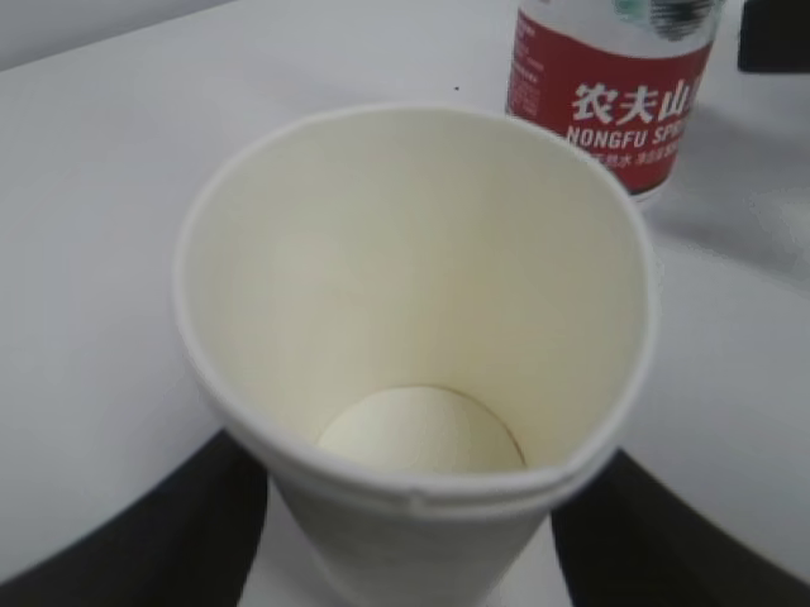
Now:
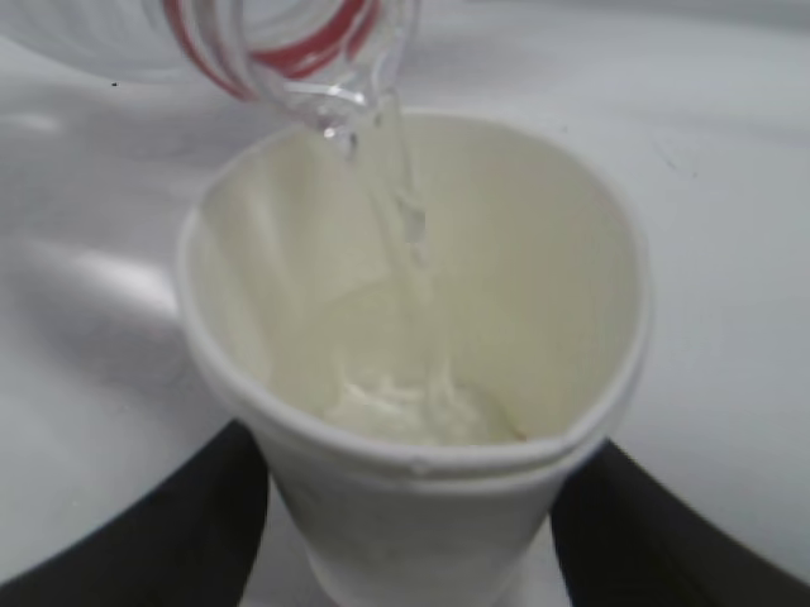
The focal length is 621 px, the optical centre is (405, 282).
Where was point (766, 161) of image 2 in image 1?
out of view
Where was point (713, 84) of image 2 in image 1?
out of view
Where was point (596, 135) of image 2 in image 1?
out of view
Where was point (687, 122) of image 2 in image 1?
out of view
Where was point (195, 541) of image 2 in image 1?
on the gripper
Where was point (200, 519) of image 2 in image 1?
on the gripper
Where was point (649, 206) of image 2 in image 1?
out of view
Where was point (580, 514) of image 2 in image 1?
on the gripper
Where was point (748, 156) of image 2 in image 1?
out of view
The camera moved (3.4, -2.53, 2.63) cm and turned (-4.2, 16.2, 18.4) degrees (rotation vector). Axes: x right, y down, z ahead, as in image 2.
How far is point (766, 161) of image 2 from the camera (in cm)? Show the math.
Match in image 1: out of view, so can't triangulate
Estimated depth ~ 24.5 cm
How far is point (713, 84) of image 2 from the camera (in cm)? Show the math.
Match in image 1: out of view, so can't triangulate
Estimated depth ~ 28.6 cm
